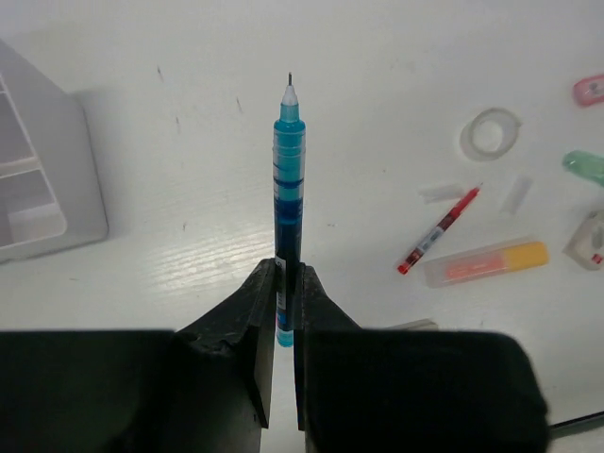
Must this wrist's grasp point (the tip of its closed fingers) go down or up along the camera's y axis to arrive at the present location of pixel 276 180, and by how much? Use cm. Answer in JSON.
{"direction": "up", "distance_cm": 3.1}

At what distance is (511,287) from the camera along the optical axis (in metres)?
0.36

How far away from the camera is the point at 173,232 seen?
36.1 centimetres

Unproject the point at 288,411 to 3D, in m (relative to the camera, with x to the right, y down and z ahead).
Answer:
(-0.013, 0.172, 0.348)

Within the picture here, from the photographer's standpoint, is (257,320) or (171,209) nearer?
(257,320)

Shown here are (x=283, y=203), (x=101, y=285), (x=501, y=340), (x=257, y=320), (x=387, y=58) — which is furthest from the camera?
(x=387, y=58)

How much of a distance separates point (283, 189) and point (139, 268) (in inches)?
11.51

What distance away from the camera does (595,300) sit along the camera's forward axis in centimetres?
36.6

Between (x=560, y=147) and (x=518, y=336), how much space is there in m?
0.20

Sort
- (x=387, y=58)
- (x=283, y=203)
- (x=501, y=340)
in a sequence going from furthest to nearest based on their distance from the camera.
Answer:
(x=387, y=58) > (x=283, y=203) > (x=501, y=340)

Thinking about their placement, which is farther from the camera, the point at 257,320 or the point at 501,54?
the point at 501,54

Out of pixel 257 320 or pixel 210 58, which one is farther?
pixel 210 58

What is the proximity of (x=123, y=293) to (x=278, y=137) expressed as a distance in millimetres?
314

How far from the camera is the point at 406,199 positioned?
37.0 centimetres

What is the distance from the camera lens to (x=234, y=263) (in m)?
0.36

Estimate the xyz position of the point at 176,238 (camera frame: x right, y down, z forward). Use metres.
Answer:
(-0.122, 0.008, 0.361)

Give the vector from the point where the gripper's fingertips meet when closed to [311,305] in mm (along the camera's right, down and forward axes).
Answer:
(9, 3, -52)

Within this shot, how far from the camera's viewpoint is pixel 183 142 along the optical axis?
1.211ft

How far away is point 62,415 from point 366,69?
1.325 feet

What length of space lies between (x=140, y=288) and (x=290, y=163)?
30.2cm

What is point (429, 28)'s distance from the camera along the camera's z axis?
15.20 inches

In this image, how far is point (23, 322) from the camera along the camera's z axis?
350 mm

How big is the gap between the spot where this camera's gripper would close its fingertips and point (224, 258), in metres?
0.22

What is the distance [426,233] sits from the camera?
36.8 centimetres

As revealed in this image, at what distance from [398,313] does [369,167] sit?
0.15m

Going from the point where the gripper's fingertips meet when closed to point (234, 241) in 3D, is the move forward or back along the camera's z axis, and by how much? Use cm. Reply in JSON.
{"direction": "forward", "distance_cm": 21.3}

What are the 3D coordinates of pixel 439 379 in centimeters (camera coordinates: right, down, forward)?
(1.2, 1.3, 3.2)
